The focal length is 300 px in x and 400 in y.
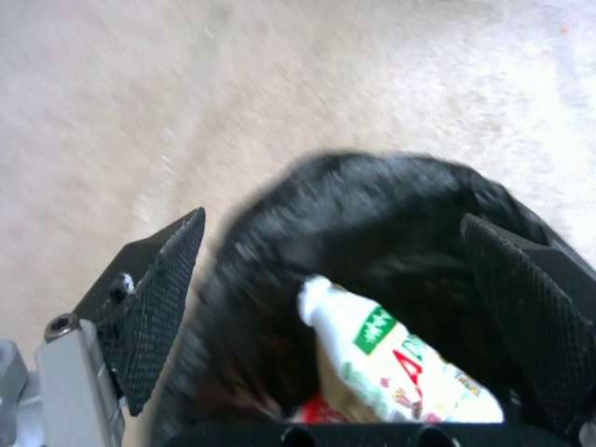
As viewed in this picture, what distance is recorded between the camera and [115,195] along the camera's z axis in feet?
1.556

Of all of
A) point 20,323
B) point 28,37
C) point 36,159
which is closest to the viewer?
point 20,323

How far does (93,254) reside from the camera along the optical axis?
1.438 feet

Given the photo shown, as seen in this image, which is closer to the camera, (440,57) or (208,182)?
(208,182)

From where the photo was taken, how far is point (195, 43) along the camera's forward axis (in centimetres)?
60.5

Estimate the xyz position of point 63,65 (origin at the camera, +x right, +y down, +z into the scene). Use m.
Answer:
(-0.439, -0.226, 0.570)

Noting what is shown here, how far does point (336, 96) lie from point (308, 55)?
0.097 m

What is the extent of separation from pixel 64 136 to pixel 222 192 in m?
0.285

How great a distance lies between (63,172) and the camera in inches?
19.14

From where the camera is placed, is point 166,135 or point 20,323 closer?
point 20,323

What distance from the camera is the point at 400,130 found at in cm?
55.2

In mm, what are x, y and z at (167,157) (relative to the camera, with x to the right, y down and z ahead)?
(-214, -85, 504)

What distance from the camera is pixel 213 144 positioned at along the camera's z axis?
0.516m

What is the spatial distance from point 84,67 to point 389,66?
59.0cm

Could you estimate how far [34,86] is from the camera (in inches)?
21.60

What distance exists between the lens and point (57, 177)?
0.482 metres

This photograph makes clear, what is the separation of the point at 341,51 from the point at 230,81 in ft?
0.755

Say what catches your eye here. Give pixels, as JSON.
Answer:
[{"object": "bin", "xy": [373, 205]}, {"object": "bottle", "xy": [398, 364]}]
